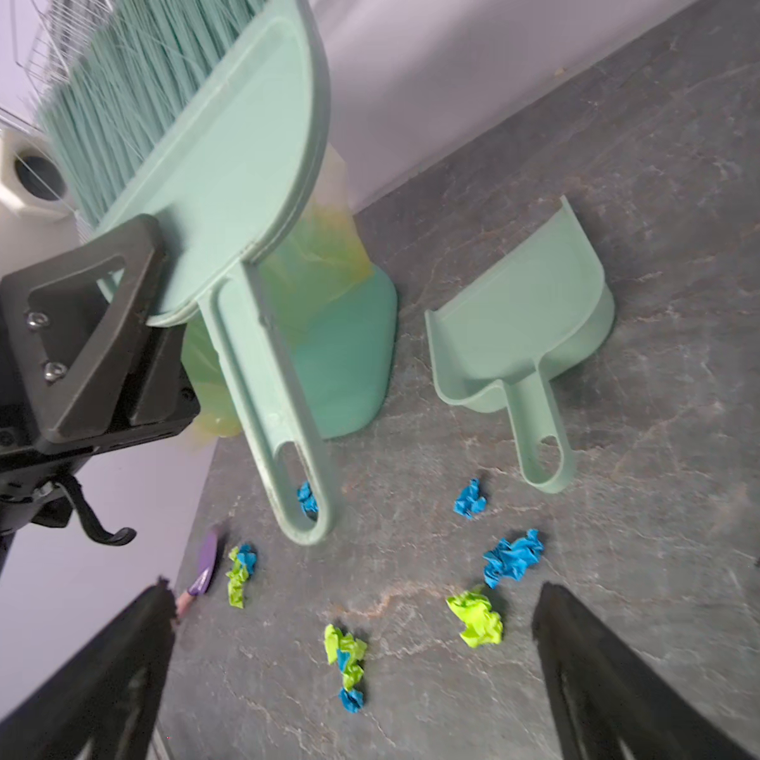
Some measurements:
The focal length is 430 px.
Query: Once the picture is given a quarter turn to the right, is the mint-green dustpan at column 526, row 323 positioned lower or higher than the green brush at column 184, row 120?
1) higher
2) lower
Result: 2
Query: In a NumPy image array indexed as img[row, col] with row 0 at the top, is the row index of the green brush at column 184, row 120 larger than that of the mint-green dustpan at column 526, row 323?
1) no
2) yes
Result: 1
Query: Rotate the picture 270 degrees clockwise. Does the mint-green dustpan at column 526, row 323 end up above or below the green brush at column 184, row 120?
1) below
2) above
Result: 2
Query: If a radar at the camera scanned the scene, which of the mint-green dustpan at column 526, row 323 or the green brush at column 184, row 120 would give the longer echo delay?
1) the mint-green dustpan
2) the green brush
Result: 1
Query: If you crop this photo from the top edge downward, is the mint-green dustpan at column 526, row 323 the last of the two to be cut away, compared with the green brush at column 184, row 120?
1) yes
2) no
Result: 1
